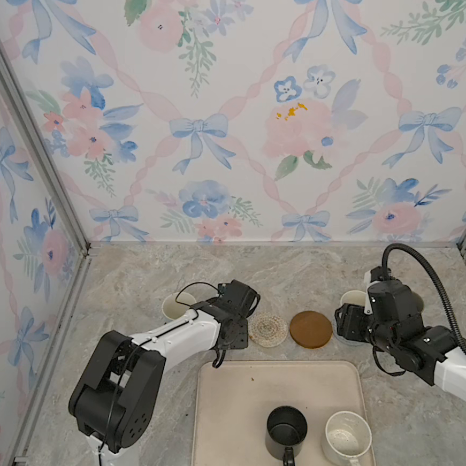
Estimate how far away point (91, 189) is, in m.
1.105
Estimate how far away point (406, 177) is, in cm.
109.8
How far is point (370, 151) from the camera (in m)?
1.032
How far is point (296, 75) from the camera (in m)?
0.889
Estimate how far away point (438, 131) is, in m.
0.984
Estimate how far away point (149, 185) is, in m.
1.103
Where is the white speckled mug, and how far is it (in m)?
(348, 435), 0.851 m
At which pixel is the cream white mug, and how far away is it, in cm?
(350, 297), 110.7 cm
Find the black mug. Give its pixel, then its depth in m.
(286, 429), 0.859 m
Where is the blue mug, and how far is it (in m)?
(182, 301), 0.713 m
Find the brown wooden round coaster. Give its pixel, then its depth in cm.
(311, 329), 104.2 cm
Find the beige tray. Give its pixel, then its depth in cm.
(234, 399), 93.1 cm
